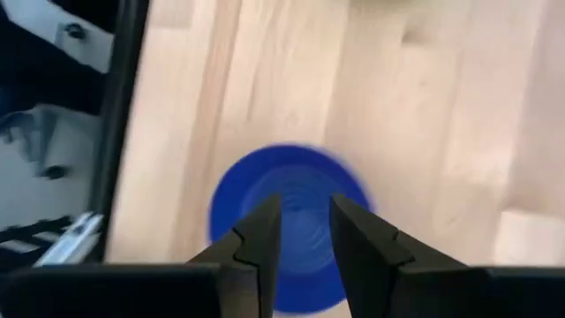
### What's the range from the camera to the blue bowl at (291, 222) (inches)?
9.1 in.

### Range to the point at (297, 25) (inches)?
Maybe 9.2 in.

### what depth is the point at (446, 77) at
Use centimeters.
Its depth is about 21.3 cm.

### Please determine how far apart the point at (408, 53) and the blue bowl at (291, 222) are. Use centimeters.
15.9 cm

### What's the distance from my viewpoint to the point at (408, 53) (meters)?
It's about 0.218 m away.

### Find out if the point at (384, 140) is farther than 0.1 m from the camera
yes

